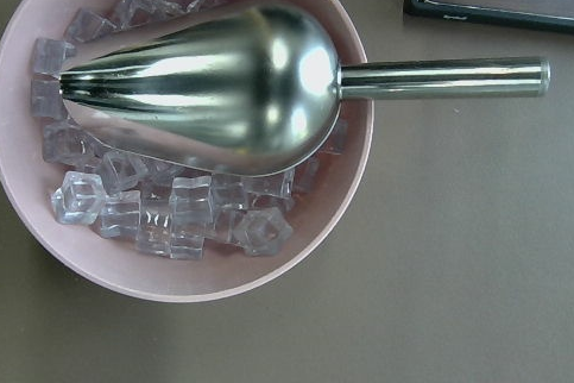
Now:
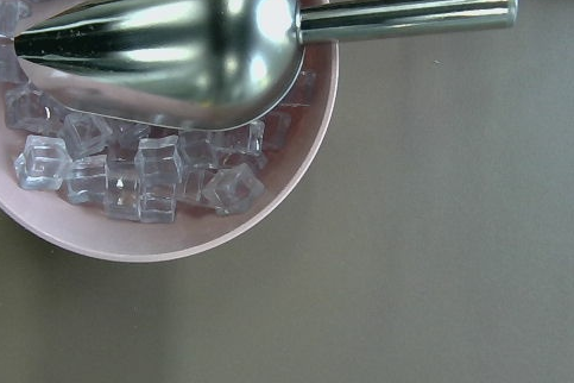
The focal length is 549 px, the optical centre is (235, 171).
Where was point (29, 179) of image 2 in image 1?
[67, 214]
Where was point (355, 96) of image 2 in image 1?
[377, 141]
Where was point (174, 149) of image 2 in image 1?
[207, 190]
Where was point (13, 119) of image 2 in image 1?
[50, 152]
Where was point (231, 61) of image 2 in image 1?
[272, 113]
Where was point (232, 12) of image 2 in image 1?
[276, 67]
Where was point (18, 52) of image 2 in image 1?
[63, 92]
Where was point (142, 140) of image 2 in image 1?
[175, 179]
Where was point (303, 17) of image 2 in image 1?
[344, 74]
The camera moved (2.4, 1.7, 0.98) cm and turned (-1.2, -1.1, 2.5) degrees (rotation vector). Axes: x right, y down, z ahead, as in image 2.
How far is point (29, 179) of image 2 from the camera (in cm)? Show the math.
In image 1: (67, 214)
Lens distortion: small
With the camera's turn undone = (67, 214) rotated by (1.2, 1.1, -2.5) degrees = (80, 209)
Disparity in x = 80 - 29 = 51 px
Pixels from centre = 80 - 235 = -155 px
Depth = (focal length * move right - pixels from centre * move ahead) / disparity = (549 * 2.4 - (-155) * 0.98) / 51 = (1317.6 - (-151.9)) / 51 = 1469.5 / 51 = 28.8 cm
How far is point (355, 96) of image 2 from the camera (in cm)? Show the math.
In image 1: (377, 141)
Lens distortion: small
With the camera's turn undone = (377, 141) rotated by (1.2, 1.1, -2.5) degrees = (387, 123)
Disparity in x = 387 - 355 = 32 px
Pixels from centre = 387 - 235 = 152 px
Depth = (focal length * move right - pixels from centre * move ahead) / disparity = (549 * 2.4 - 152 * 0.98) / 32 = (1317.6 - 148.96) / 32 = 1168.64 / 32 = 36.5 cm
